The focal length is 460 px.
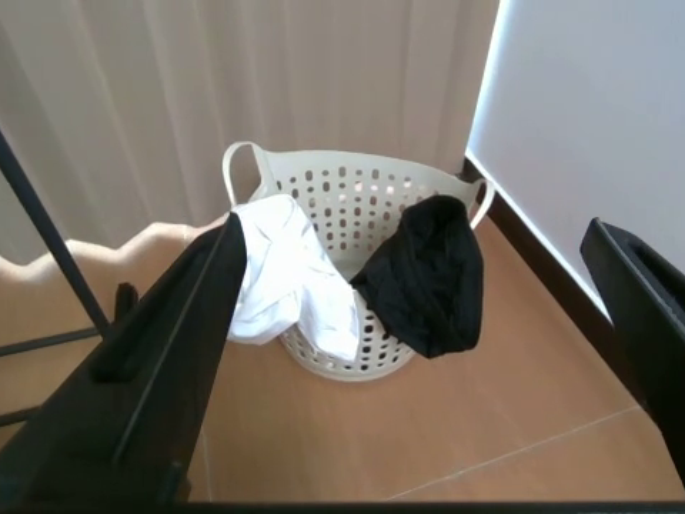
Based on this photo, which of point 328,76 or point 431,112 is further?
point 431,112

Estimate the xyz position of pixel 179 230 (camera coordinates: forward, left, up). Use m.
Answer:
(1.253, 0.425, 0.069)

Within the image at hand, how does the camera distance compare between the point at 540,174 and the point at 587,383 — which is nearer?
the point at 587,383

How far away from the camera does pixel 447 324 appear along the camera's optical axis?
647 mm

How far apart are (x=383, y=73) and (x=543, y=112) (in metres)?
0.388

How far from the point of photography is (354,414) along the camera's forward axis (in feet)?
2.922

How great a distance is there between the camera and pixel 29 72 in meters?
0.897

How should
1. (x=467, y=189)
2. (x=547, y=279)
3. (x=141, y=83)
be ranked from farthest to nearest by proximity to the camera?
(x=547, y=279) > (x=141, y=83) > (x=467, y=189)

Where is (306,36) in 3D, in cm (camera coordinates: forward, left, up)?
(100.5, 7.6, 47.5)

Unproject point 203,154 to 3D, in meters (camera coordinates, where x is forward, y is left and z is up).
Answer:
(1.136, 0.329, 0.243)

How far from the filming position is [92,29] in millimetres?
928

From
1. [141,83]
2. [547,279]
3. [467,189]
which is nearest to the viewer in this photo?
[467,189]

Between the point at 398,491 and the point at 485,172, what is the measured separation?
88.5 cm

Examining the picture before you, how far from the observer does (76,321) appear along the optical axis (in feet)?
3.465

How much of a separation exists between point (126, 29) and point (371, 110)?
56.0 cm

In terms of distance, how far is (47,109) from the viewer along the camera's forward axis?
0.949m

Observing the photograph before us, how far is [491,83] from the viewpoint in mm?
1191

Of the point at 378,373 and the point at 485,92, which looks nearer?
the point at 378,373

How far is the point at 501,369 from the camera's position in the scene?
3.144 feet

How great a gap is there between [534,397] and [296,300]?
0.554 metres

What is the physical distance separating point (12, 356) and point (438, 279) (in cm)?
89.2

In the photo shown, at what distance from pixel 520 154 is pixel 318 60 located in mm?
541

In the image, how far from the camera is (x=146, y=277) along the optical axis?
3.756ft
